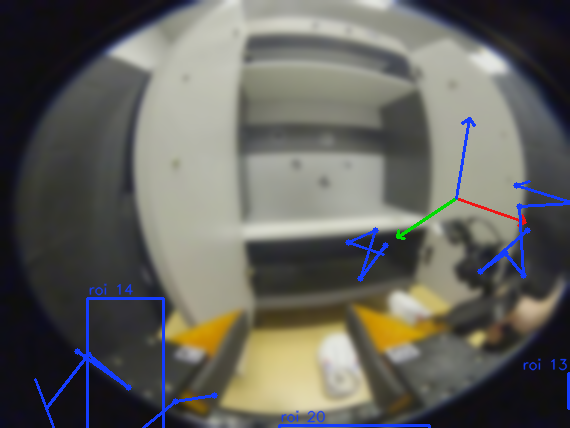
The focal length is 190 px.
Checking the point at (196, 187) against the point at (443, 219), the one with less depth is the point at (196, 187).
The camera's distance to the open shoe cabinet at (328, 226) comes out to 41 cm.
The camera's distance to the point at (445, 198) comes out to 33 cm.
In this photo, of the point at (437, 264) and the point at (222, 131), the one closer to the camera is the point at (222, 131).
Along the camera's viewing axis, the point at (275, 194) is 62 cm out.
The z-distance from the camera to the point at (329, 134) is 57 cm.
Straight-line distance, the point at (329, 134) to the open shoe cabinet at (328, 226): 37 cm.
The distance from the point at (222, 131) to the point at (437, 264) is 57 cm.
